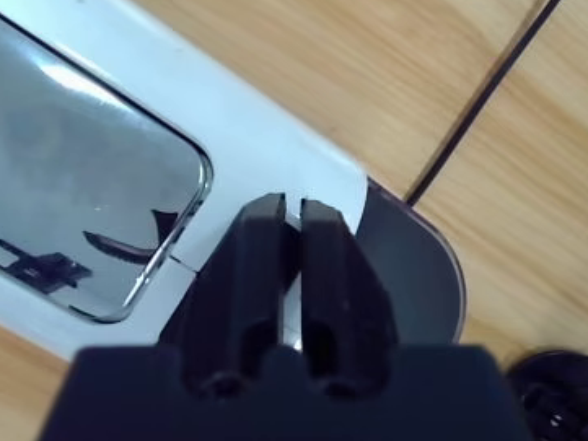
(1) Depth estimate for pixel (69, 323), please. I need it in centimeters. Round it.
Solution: 12
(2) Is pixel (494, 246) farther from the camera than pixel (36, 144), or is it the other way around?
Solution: pixel (494, 246)
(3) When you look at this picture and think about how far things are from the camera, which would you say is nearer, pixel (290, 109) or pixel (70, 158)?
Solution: pixel (70, 158)
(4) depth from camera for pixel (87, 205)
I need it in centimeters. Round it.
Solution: 11
